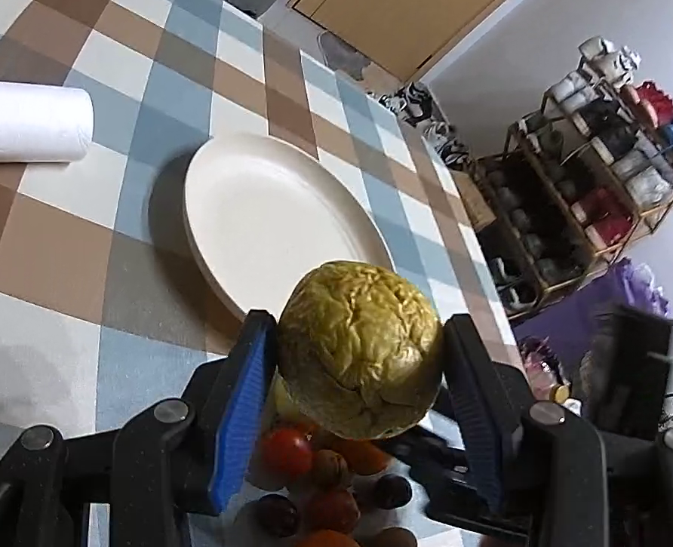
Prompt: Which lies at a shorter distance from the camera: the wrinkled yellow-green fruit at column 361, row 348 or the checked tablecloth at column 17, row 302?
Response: The wrinkled yellow-green fruit.

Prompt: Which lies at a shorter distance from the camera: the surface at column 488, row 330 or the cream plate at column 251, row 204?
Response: The cream plate at column 251, row 204.

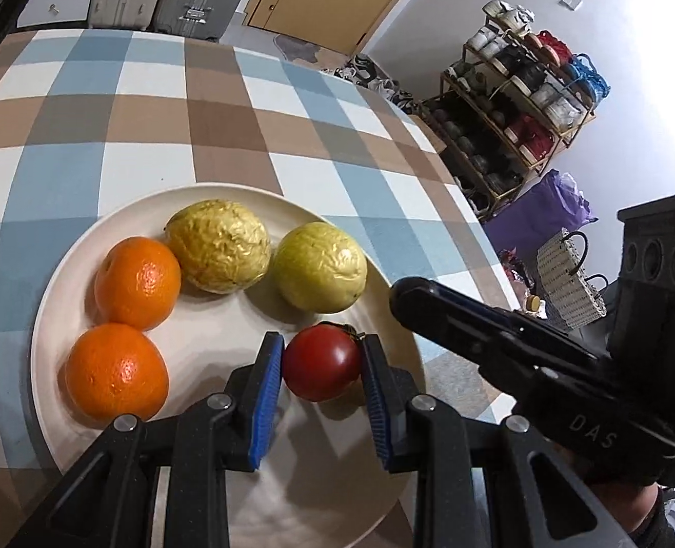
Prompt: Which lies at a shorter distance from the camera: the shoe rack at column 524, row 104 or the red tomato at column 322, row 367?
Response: The red tomato.

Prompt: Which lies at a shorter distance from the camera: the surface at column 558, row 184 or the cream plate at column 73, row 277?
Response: The cream plate at column 73, row 277.

